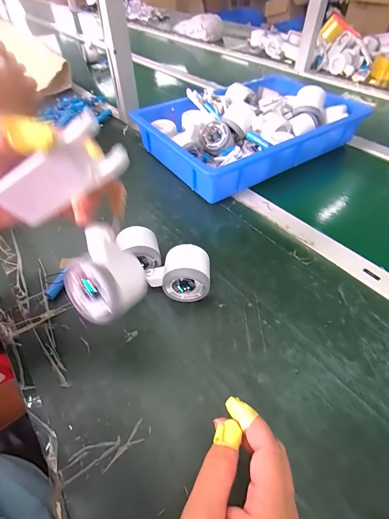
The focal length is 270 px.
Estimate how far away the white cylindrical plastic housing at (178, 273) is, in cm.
35.4
